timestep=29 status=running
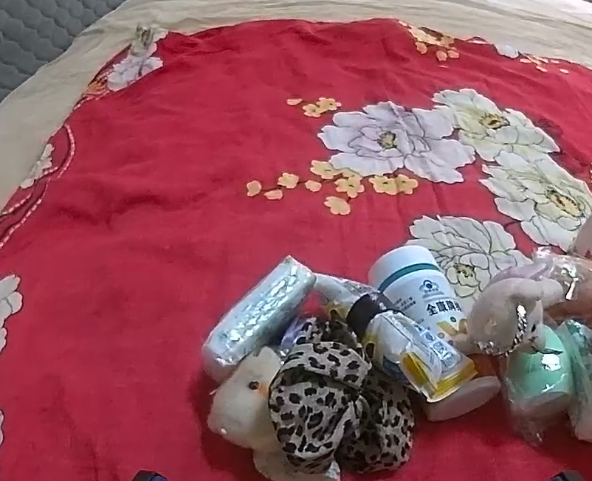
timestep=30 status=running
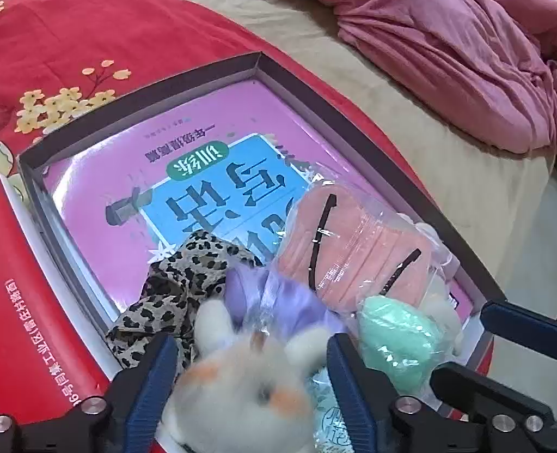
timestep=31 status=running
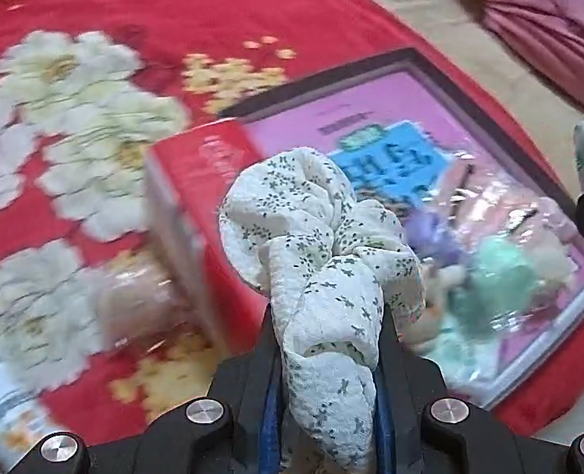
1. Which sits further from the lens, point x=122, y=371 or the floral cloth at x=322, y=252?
point x=122, y=371
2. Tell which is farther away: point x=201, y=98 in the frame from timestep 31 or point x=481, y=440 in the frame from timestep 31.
point x=201, y=98 in the frame from timestep 31
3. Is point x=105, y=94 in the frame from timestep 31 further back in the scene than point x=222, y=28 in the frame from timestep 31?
no
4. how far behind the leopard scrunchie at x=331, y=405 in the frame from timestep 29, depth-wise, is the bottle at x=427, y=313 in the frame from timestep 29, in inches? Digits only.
2.3
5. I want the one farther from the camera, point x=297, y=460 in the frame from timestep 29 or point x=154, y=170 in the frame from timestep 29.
point x=154, y=170 in the frame from timestep 29
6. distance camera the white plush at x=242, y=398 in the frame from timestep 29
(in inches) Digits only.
8.6
